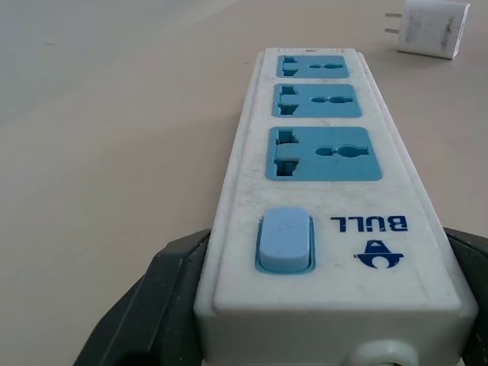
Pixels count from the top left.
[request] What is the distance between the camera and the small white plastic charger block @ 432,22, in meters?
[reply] about 0.266 meters
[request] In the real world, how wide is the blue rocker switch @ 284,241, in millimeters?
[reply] about 12 millimeters
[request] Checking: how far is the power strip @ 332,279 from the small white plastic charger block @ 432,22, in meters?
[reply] about 0.257 meters
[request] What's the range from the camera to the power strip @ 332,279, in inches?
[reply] about 3.0 inches
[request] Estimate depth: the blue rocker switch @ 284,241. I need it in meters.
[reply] about 0.080 meters
